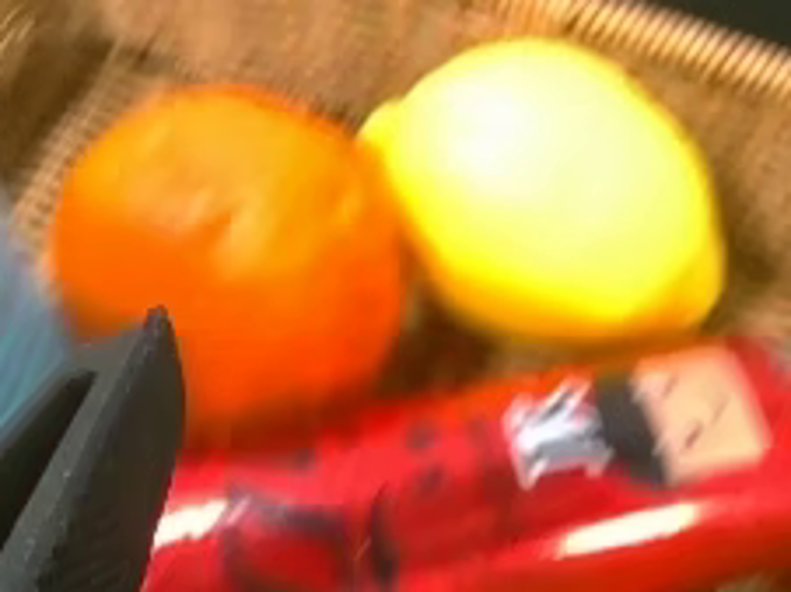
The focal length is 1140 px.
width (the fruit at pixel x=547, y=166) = 65mm
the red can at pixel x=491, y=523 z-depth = 220mm
